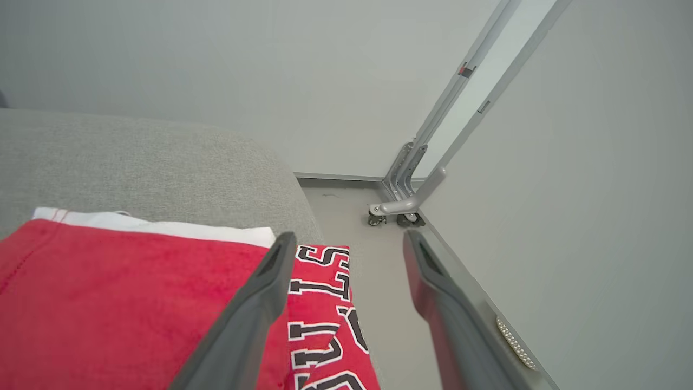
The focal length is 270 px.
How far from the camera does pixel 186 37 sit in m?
0.477

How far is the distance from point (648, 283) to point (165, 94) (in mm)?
943

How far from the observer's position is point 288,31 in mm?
524

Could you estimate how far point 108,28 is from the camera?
0.430m

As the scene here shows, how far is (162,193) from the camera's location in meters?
0.237

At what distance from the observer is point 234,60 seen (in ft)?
1.739

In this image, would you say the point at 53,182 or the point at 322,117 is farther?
the point at 322,117

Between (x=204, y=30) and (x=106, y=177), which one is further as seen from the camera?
(x=204, y=30)

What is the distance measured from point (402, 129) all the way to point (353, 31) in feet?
1.056

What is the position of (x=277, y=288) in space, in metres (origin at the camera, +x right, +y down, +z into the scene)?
(-0.021, 0.023, 0.083)

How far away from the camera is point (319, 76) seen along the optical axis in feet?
2.006

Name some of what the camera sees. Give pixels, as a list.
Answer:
- folded red garment [119,303]
- red jersey [320,271]

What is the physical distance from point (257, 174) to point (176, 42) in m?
0.383

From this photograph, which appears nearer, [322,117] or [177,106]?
[177,106]

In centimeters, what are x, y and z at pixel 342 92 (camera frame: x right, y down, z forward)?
(-1.0, -29.9, 66.0)

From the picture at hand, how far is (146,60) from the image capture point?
1.587 ft

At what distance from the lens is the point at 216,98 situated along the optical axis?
57.2 centimetres
